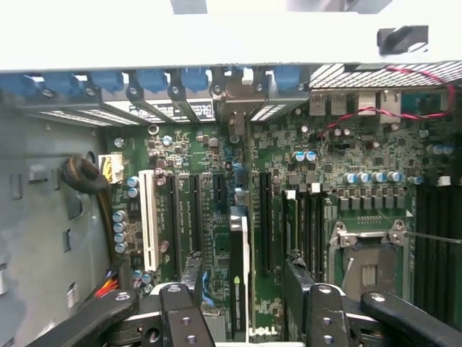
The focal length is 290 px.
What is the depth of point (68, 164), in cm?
18.6
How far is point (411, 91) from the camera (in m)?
0.222
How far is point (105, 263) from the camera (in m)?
0.248
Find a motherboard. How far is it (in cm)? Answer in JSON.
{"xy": [313, 187], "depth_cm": 23.6}
